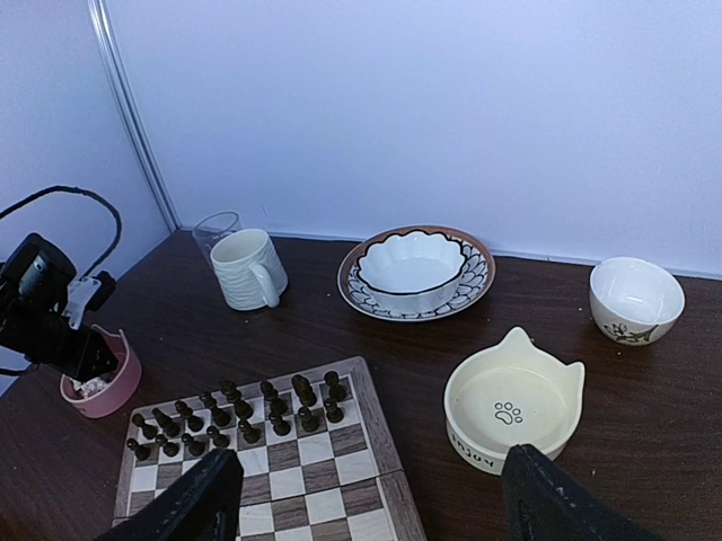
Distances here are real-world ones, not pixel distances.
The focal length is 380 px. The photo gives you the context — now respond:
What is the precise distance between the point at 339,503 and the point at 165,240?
29.25 inches

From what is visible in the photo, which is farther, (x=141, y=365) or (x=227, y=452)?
(x=141, y=365)

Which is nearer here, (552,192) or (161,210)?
(552,192)

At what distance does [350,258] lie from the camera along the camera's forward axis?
533 mm

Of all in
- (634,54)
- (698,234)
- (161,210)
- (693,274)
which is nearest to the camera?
(634,54)

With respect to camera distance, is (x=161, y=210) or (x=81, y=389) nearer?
(x=81, y=389)

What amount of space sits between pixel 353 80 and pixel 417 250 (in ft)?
0.872

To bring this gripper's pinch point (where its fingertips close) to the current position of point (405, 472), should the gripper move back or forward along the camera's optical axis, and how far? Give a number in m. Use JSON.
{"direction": "forward", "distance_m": 0.218}

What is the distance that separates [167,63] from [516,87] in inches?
25.05

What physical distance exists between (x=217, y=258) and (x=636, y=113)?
2.003ft

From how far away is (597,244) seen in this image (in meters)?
0.503

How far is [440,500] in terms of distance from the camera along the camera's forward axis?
28.2 centimetres

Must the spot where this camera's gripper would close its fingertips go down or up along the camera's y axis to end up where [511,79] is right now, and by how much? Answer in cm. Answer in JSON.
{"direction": "up", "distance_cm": 29.6}

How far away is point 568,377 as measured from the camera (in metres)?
0.315

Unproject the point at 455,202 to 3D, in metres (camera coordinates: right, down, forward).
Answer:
(0.135, -0.099, 0.567)

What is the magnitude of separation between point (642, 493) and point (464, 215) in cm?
44.8

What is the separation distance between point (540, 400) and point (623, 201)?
0.317 meters

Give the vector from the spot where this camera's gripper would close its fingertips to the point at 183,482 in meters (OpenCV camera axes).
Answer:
(-0.043, -0.006, -0.022)

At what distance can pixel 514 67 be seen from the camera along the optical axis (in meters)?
0.416

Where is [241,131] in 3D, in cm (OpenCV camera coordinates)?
(-22.7, -24.8, 64.4)

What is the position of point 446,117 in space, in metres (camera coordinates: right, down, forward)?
(0.110, -0.206, 0.494)

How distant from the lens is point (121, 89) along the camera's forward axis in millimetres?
672

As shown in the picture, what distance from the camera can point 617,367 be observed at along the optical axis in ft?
1.142

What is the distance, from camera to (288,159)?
0.643m

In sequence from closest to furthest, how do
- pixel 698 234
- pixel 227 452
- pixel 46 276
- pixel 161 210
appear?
pixel 227 452, pixel 46 276, pixel 698 234, pixel 161 210

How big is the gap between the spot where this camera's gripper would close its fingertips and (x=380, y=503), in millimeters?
220

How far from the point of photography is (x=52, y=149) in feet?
1.850
